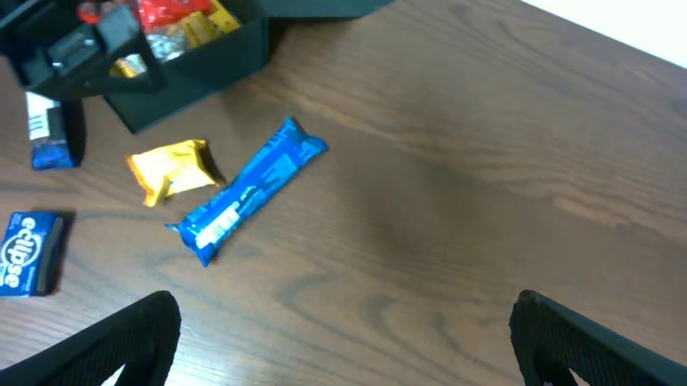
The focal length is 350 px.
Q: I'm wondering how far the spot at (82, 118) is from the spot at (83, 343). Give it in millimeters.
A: 413 mm
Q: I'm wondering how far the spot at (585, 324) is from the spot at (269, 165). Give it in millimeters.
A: 321 mm
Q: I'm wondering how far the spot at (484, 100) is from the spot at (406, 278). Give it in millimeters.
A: 283 mm
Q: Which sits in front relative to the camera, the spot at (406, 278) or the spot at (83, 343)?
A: the spot at (83, 343)
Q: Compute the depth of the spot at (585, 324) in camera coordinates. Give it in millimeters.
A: 72 mm
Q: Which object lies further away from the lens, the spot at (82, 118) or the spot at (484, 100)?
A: the spot at (484, 100)
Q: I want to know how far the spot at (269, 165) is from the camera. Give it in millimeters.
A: 363 mm
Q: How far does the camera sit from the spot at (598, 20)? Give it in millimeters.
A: 570 mm
